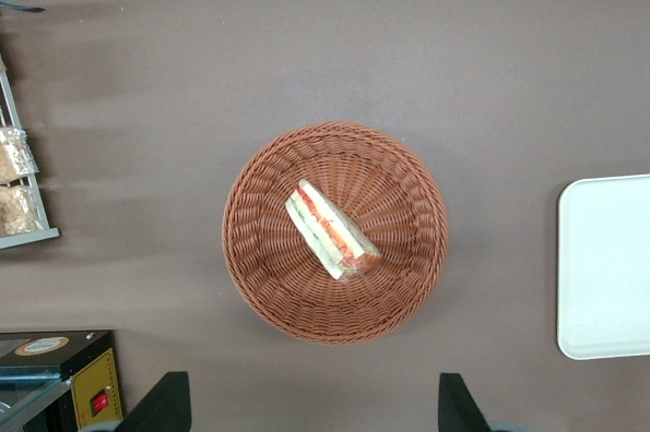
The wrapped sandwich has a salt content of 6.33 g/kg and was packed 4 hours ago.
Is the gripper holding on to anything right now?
No, the gripper's jaws are apart and don't appear to be holding or touching anything.
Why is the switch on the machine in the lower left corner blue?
The switch isn't blue; it's red.
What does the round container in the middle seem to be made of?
It seems to be made of woven wicker or a similar wicker-like material.
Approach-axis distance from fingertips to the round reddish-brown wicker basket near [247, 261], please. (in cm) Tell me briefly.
Around 41.4 centimetres to go.
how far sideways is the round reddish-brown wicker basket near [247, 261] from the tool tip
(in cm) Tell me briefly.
Estimate: 12.4 centimetres left.
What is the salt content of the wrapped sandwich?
The wrapped sandwich has a salt content of 6.33 g/kg.
